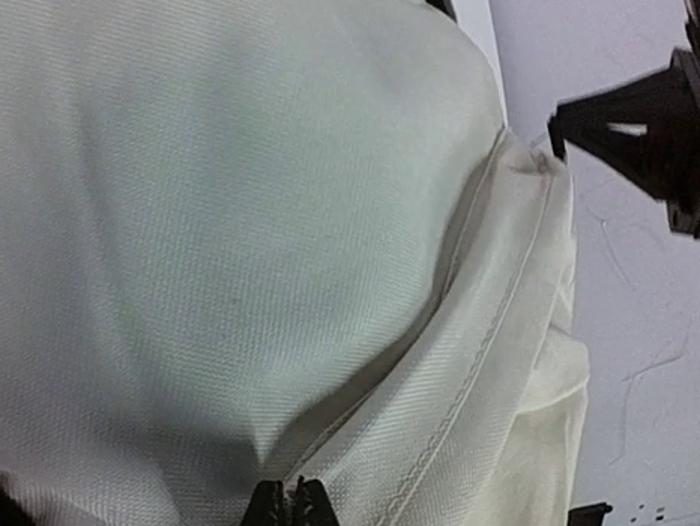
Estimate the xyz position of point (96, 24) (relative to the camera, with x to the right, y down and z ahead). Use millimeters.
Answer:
(-56, -53, 96)

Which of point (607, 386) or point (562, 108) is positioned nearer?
point (562, 108)

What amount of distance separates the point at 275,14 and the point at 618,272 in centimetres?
60.2

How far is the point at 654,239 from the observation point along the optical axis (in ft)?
1.863

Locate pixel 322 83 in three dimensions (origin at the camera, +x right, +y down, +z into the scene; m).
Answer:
(-0.007, -0.049, 0.135)

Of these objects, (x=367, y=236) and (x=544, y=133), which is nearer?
(x=367, y=236)

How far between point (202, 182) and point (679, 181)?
25.3 cm

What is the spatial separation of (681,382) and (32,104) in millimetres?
705

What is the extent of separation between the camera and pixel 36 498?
7.9 centimetres

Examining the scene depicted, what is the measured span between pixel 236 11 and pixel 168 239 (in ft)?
0.196

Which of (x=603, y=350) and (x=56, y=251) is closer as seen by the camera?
(x=56, y=251)

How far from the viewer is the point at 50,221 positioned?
90mm

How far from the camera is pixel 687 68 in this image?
9.10 inches

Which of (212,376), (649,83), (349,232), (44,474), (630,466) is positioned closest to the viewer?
(44,474)

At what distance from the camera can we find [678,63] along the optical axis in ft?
0.777

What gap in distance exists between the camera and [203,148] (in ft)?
0.371

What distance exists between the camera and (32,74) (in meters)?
0.088

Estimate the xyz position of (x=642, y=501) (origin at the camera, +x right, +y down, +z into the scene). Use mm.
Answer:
(409, 328, 581)

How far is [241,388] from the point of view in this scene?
0.111 metres

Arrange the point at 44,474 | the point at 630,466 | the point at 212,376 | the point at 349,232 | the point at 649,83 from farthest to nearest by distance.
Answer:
1. the point at 630,466
2. the point at 649,83
3. the point at 349,232
4. the point at 212,376
5. the point at 44,474

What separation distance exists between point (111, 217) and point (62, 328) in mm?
26

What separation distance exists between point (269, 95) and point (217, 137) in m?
0.019

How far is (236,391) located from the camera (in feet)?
0.360
